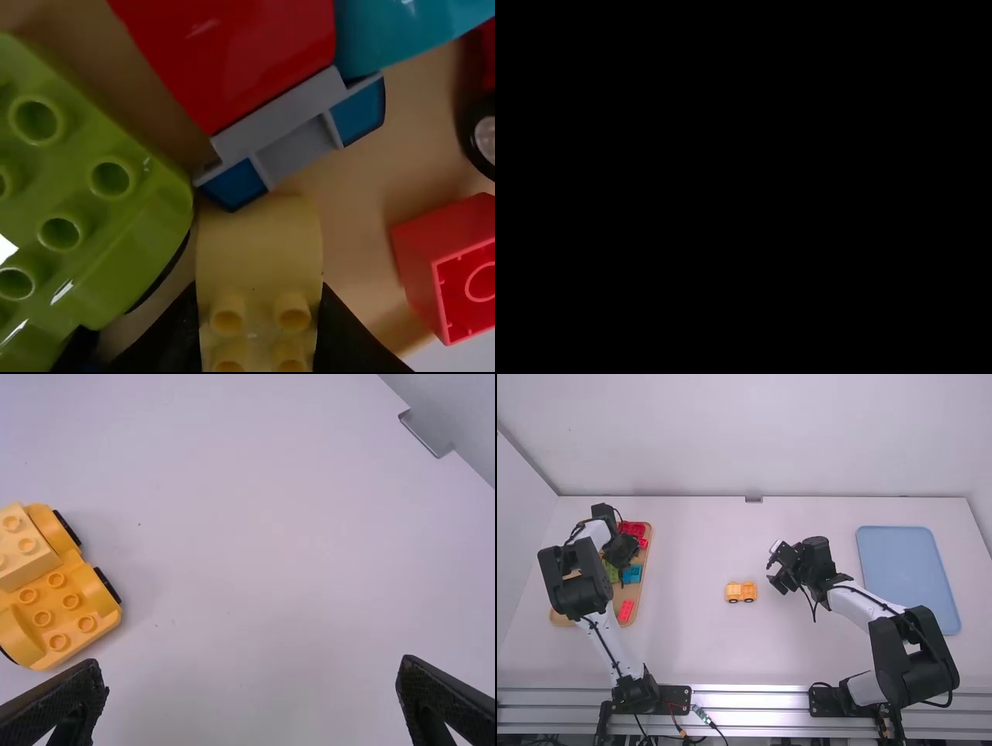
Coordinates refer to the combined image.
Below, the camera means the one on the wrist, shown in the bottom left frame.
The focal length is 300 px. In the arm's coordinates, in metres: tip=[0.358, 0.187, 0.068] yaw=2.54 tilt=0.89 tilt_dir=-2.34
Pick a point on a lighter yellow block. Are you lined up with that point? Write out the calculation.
Lighter yellow block: pixel (22, 551)
Going straight down, the gripper lands at: (216, 687)
Error right in the picture ~ -0.108 m
Error up in the picture ~ 0.063 m
Picture right, in the arm's axes = (cos(yaw), sin(yaw)) = (cos(2.54), sin(2.54)) = (-0.824, 0.566)
Picture up, in the arm's axes = (-sin(yaw), cos(yaw)) = (-0.566, -0.824)
Move = error right * picture right + error up * picture up = -0.108 * (-0.824, 0.566) + 0.063 * (-0.566, -0.824) = (0.053, -0.113) m
Goal = tip + move = (0.358, 0.187) + (0.053, -0.113) = (0.411, 0.074) m
Distance to move = sqrt(0.053**2 + (-0.113)**2) = 0.125 m
Lined up (within 0.02 m)? 0.125 >= 0.02, so no
